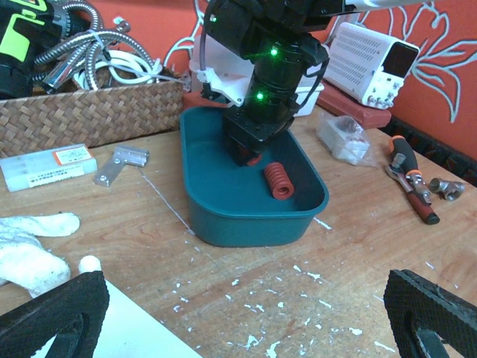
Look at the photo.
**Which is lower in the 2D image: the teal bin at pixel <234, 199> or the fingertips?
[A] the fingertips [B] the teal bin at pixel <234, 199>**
A

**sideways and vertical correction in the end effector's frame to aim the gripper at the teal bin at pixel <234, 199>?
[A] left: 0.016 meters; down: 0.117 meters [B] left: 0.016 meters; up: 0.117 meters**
A

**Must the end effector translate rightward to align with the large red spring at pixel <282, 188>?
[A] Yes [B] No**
A

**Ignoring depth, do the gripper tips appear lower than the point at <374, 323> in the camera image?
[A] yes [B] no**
B

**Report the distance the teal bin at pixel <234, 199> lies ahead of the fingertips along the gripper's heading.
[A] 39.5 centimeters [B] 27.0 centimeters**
B

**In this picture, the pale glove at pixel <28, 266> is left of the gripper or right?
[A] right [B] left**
B

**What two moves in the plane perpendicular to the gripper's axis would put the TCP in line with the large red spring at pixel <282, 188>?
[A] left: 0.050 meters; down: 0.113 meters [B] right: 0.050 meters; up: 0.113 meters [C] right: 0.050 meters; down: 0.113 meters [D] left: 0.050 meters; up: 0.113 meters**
C

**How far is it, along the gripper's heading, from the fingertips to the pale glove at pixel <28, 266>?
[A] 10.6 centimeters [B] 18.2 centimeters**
A

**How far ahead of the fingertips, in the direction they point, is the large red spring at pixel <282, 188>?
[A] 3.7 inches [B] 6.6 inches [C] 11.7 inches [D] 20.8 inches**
C

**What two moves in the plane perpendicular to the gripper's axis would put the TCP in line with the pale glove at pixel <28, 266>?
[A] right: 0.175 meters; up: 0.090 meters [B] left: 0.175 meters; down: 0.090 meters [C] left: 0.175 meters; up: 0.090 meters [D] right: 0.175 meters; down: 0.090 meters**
B

